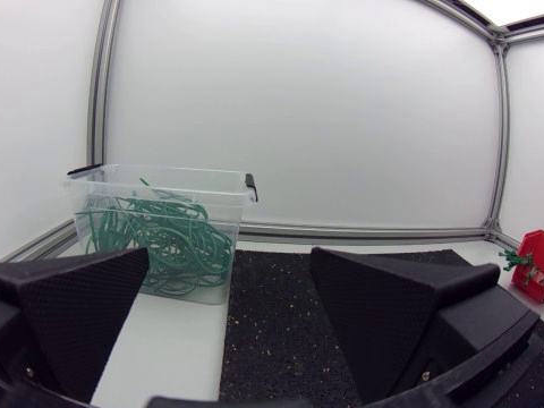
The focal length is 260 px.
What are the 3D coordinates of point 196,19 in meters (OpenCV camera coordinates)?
(-0.170, -0.459, 0.501)

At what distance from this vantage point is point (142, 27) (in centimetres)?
48.6

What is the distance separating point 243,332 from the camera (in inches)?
11.46

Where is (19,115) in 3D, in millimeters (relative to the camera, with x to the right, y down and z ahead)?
(-421, -146, 257)

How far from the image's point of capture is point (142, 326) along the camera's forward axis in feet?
0.900

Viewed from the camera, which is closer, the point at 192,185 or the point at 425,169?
the point at 192,185

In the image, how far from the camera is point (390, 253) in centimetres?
57.2

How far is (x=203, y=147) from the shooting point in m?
0.592

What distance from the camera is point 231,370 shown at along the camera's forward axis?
0.229 m

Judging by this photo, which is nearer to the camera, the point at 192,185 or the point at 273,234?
the point at 192,185

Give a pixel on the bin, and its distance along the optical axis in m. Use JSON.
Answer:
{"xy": [160, 171], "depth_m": 0.444}

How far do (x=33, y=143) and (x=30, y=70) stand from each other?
140 millimetres

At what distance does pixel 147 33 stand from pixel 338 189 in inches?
25.31

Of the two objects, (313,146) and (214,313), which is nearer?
(214,313)

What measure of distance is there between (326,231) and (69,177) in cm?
56.7

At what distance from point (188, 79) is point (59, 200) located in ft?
1.364

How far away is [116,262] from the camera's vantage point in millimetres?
71

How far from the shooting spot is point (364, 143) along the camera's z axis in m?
0.631
